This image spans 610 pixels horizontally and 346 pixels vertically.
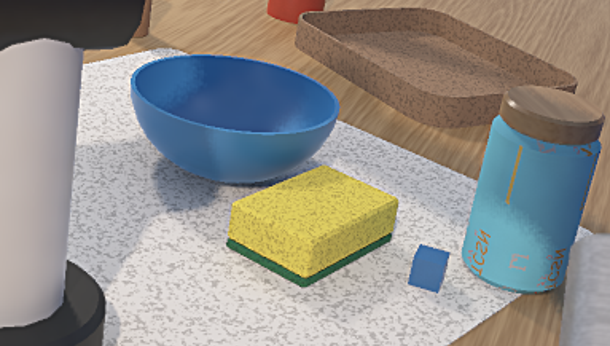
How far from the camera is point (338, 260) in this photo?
649 millimetres

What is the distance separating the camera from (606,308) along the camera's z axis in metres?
0.20

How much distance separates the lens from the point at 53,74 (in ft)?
1.46

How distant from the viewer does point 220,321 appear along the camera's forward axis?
0.58 m

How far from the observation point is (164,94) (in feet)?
2.58

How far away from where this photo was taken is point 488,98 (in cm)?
91.2

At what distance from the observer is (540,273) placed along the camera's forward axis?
0.65 m

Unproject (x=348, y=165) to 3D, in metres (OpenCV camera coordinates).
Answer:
(0.032, -0.006, 0.800)

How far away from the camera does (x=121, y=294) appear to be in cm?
59.2

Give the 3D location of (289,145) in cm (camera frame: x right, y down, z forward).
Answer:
(-1.0, -1.8, 69.8)

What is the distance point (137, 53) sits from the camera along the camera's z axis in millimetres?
949

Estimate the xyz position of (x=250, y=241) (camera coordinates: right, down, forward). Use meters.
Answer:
(-0.032, 0.041, 0.643)
